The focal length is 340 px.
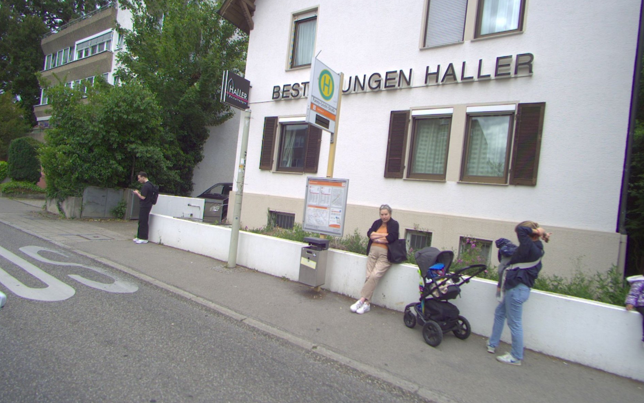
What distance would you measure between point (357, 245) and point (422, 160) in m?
2.66

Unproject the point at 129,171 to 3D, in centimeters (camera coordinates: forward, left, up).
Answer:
(1287, 729, 108)

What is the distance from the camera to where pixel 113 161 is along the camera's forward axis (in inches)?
471

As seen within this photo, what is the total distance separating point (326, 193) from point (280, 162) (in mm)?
5413

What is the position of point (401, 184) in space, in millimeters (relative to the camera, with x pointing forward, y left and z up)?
(8314, -1968, 405)

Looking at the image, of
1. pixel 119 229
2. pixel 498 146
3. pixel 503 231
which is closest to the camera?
pixel 503 231

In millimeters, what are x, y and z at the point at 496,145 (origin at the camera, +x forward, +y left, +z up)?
(7670, -3957, 1223)

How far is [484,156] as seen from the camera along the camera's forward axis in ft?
25.2

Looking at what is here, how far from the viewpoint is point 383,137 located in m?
8.64

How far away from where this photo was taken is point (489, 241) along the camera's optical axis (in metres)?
7.22

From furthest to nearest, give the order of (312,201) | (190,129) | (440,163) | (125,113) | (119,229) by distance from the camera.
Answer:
(190,129), (125,113), (119,229), (440,163), (312,201)

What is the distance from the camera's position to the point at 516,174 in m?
6.92

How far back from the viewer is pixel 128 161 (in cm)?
1258

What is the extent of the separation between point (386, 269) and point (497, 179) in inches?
155

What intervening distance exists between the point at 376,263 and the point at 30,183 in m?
19.4

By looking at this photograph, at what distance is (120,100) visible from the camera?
36.9 feet

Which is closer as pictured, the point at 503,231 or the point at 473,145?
the point at 503,231

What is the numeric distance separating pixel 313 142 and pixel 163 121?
8008mm

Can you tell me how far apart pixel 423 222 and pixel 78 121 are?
11.9m

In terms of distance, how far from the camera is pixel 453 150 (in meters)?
7.68

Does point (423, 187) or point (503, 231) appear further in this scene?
point (423, 187)

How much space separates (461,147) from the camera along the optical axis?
7576 mm
